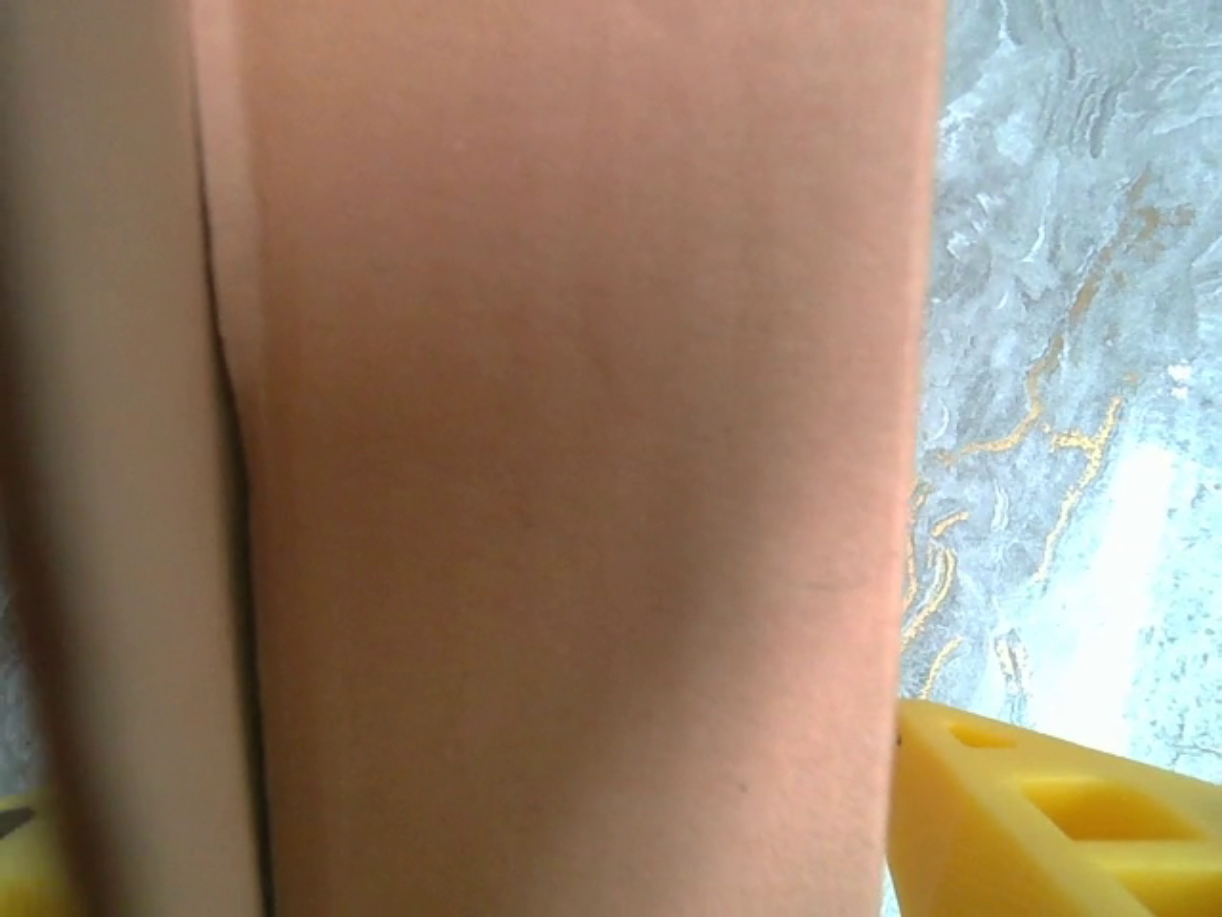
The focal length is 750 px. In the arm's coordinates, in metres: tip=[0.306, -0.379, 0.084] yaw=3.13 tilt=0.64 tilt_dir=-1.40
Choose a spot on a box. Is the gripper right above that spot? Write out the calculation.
Box: at (573, 478)
Going straight down, the gripper lands at: (630, 741)
Error right in the picture ≈ 0.002 m
Error up in the picture ≈ 0.026 m
Picture right, in the arm's axes = (cos(yaw), sin(yaw)) = (cos(3.13), sin(3.13)) = (-1.000, 0.012)
Picture up, in the arm's axes = (-sin(yaw), cos(yaw)) = (-0.012, -1.000)
Move = error right × picture right + error up × picture up = 0.002 × (-1.000, 0.012) + 0.026 × (-0.012, -1.000) = (-0.002, -0.026) m
Target = tip + move = (0.306, -0.379) + (-0.002, -0.026) = (0.304, -0.405) m
Distance to move = √((-0.002)² + (-0.026)²) = 0.026 m
Lined up (within 0.02 m)? 0.026 ≥ 0.02, so no
